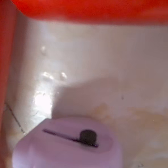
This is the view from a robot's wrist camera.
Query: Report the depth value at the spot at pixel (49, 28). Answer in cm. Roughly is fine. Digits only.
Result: 8
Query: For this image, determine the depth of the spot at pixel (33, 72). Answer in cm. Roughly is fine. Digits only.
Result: 8
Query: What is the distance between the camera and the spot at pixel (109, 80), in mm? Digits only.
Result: 80
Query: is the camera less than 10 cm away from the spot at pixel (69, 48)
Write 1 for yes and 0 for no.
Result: 1
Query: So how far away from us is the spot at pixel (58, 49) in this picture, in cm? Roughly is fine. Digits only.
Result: 8
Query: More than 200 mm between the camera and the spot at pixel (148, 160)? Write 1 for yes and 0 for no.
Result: 0
